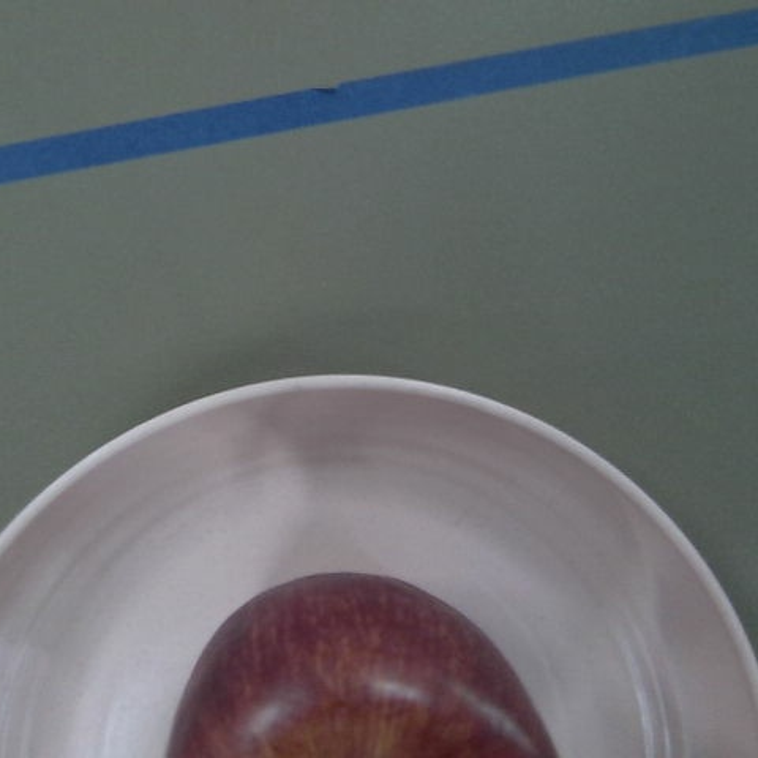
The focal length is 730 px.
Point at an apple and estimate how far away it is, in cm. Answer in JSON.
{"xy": [337, 664], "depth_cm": 12.8}
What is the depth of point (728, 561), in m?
0.193
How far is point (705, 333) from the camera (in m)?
0.195
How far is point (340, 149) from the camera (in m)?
0.195
